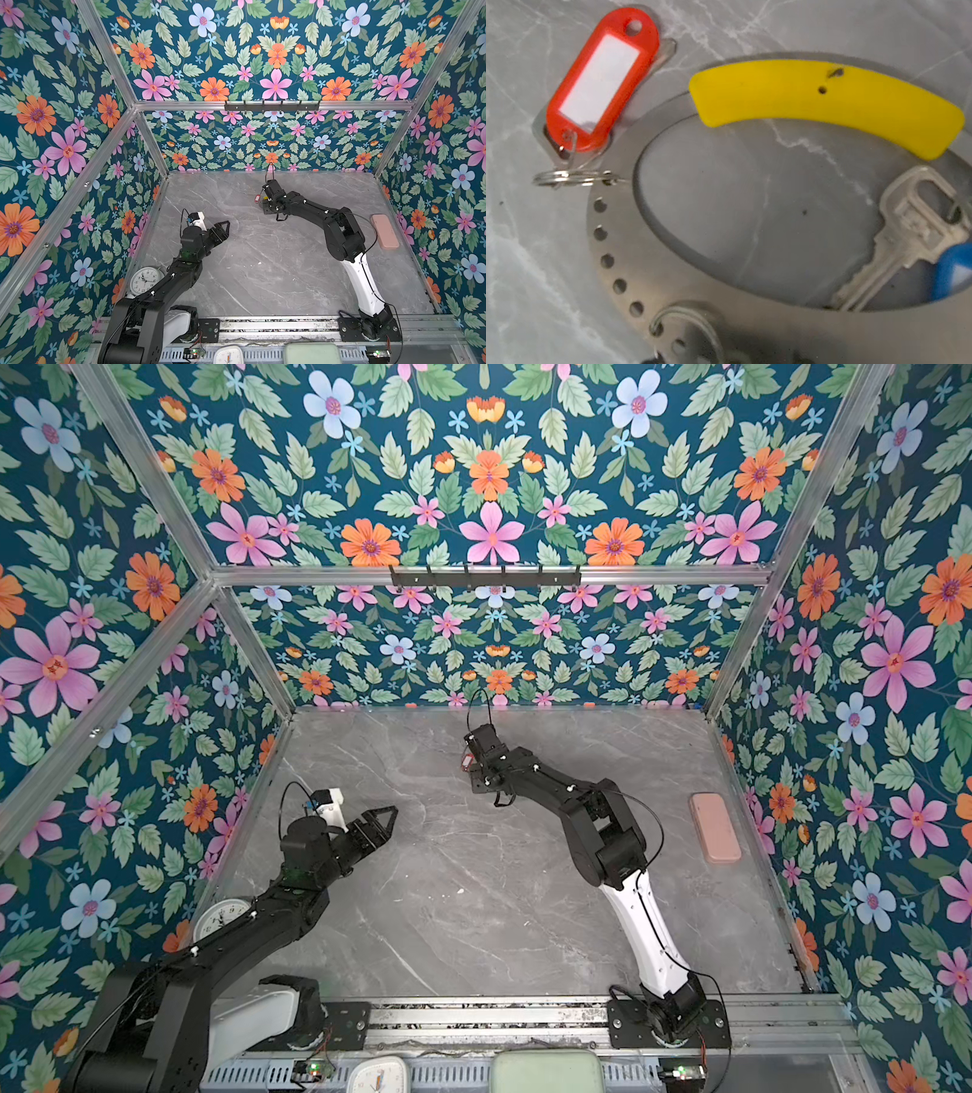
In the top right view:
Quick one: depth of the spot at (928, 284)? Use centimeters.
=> Estimated at 11.7 centimeters.
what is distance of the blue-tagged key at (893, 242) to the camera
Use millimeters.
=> About 118 millimeters from the camera.
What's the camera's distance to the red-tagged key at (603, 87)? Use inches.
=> It's roughly 4.9 inches from the lens.
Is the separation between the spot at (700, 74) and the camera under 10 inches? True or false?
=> True
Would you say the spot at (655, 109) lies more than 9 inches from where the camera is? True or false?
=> False
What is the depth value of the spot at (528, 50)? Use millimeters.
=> Around 131 millimeters.
